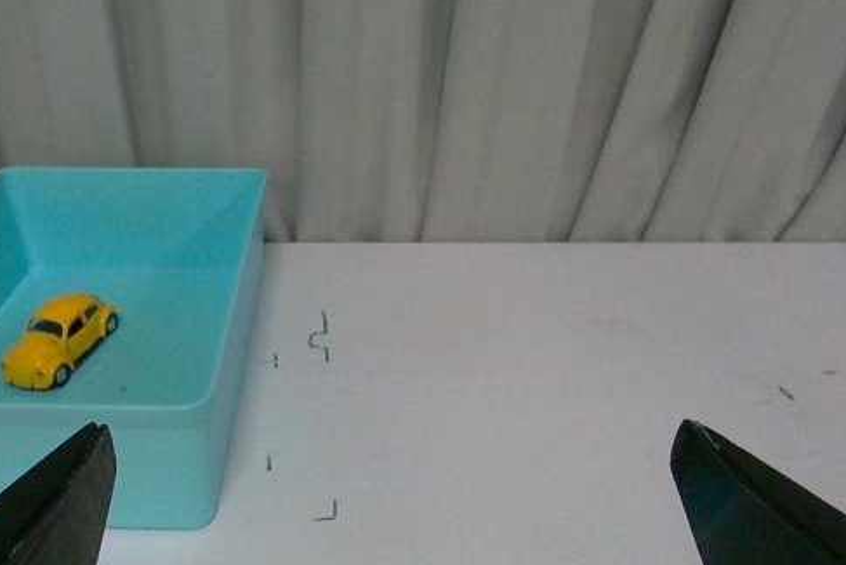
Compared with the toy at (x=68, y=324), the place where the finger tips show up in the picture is lower.
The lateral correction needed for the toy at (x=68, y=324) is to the left.
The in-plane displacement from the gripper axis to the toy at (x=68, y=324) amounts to 19.0 cm to the left and 20.6 cm down.
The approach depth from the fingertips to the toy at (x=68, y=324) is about 34.0 cm.
